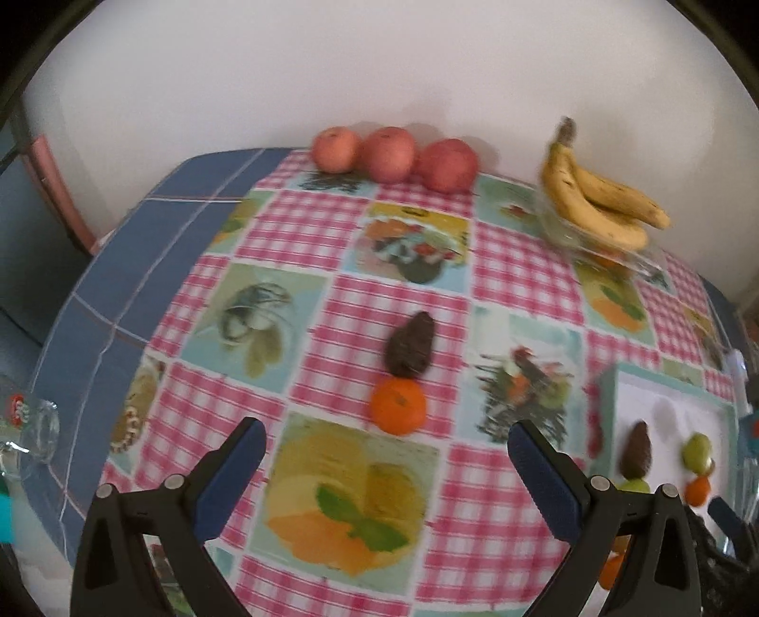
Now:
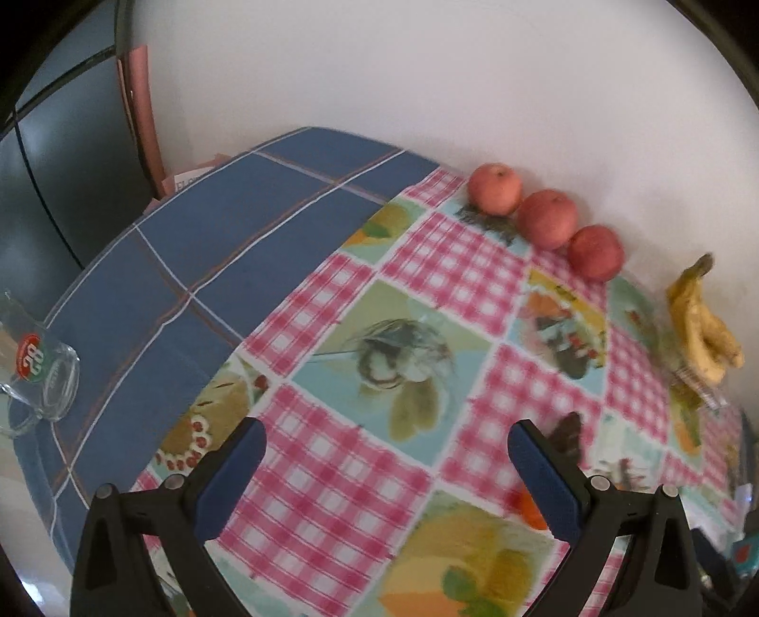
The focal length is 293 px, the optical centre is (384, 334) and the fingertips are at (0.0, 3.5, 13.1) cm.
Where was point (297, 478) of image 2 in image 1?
[190, 428]
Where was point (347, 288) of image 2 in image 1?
[212, 278]
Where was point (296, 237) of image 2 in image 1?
[177, 254]
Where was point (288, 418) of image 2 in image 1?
[179, 386]
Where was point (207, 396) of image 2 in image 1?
[132, 390]
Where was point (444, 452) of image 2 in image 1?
[291, 378]
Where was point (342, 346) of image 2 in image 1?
[210, 321]
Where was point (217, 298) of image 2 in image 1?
[130, 320]
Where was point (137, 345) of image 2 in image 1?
[88, 376]
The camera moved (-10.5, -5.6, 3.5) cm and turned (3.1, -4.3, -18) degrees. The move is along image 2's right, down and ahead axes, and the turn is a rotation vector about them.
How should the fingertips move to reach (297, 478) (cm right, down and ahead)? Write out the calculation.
In image 1: (190, 428)
Lens distortion: too large to triangulate
Depth by eye ~ 16.4 cm
Right of the camera ~ -5.5 cm
Down from the camera ~ 9.2 cm
Offset = (right, down, depth) - fingertips = (-5.5, 9.2, 16.4) - (0.0, 3.5, 13.1) = (-5.5, 5.7, 3.3) cm
Between the fingers? no
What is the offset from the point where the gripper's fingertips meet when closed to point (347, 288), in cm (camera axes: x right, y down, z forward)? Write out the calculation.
In image 1: (212, 278)
Lens distortion: too large to triangulate
Depth by eye ~ 24.4 cm
Right of the camera = (x - centre x) * depth / focal length = (347 - 384) * 24.4 / 293 = -3.1 cm
Down from the camera = (y - centre y) * depth / focal length = (288 - 334) * 24.4 / 293 = -3.8 cm
Offset = (right, down, depth) - fingertips = (-3.1, -3.8, 24.4) - (0.0, 3.5, 13.1) = (-3.1, -7.3, 11.3) cm
Between the fingers? no
